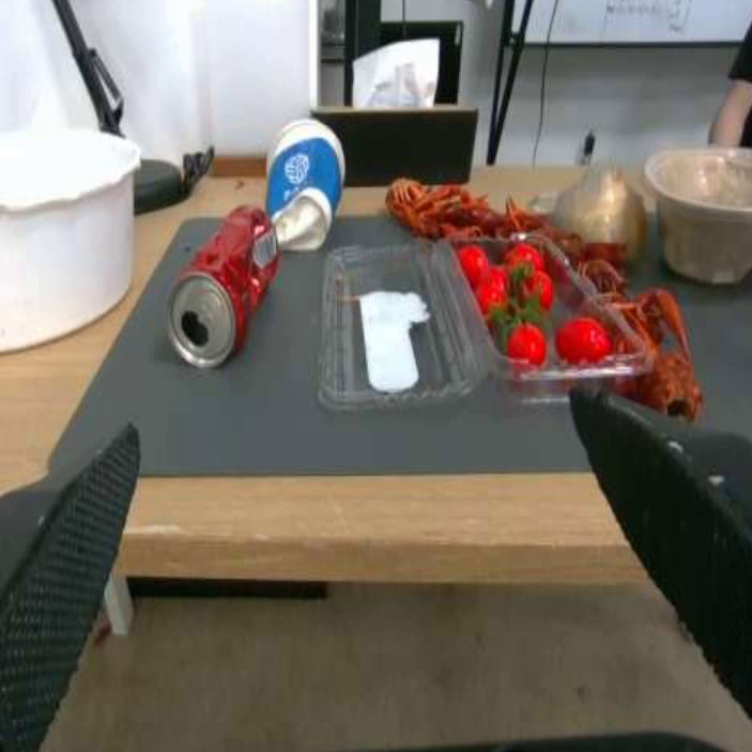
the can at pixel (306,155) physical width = 8 centimeters.
